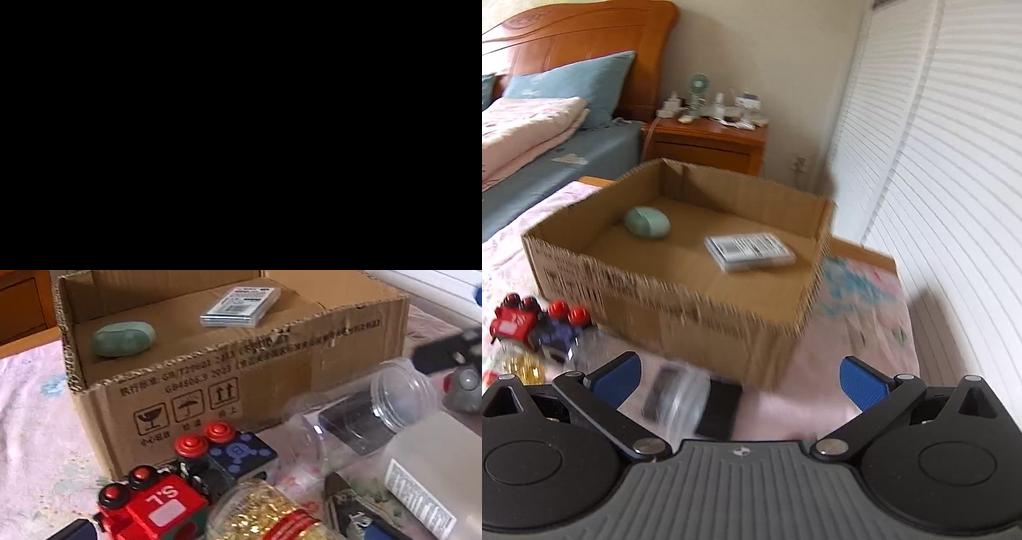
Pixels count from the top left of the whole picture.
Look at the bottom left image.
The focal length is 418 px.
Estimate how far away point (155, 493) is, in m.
0.226
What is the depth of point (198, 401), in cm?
25.7
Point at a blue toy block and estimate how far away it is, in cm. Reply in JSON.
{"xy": [236, 456], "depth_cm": 24.3}
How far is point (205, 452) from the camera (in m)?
0.248
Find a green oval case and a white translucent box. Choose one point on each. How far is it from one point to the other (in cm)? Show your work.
Green oval case: at (124, 338), depth ≈ 34.7 cm
White translucent box: at (453, 474), depth ≈ 20.1 cm
Gap across the image ≈ 23.5 cm
Depth gap = 34.7 − 20.1 = 14.6 cm
Distance = √(gap across the image² + depth gap²) = √(23.5² + 14.6²) = 27.7 cm
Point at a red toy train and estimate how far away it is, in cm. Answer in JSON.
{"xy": [151, 516], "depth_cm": 21.4}
